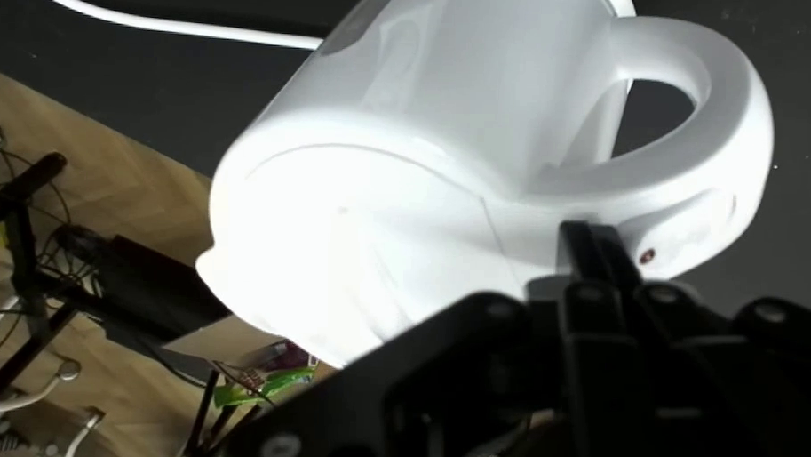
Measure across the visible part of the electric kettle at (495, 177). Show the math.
Real size ≈ 17.7 cm
Opposite edges: (333, 364), (636, 16)
Apparent size = sqrt((636 - 333)^2 + (364 - 16)^2) = 461 px
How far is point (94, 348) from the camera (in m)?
2.36
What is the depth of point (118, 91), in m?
0.44
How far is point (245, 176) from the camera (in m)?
0.19
